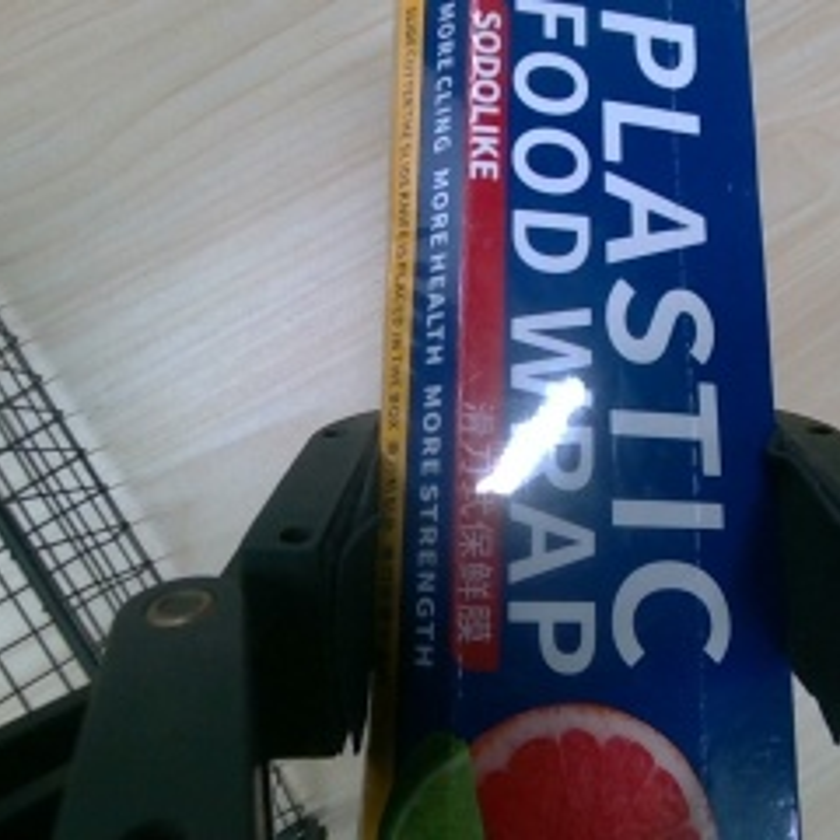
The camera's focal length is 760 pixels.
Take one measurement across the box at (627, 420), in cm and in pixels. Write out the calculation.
Real size ≈ 4.8 cm
Opposite edges: (383, 420), (771, 420)
Apparent size = 771 - 383 = 388 px
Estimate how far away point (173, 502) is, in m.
0.238
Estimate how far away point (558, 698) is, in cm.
8.1
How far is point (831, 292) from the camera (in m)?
0.274
